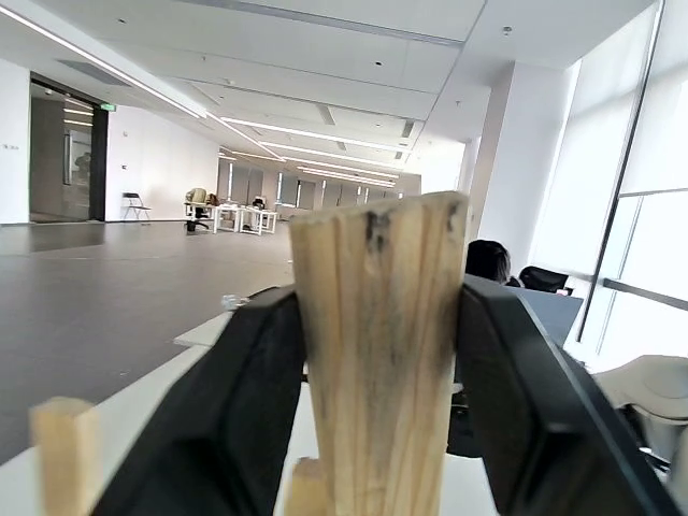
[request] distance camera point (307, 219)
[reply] 7.5 centimeters
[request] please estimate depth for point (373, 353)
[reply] 8.3 centimeters
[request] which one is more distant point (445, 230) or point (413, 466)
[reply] point (413, 466)
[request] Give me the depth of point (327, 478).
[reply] 9.9 centimeters
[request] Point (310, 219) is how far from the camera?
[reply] 7.4 centimeters
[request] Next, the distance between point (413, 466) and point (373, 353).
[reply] 4.0 centimeters
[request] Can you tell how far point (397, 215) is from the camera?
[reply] 7.4 centimeters
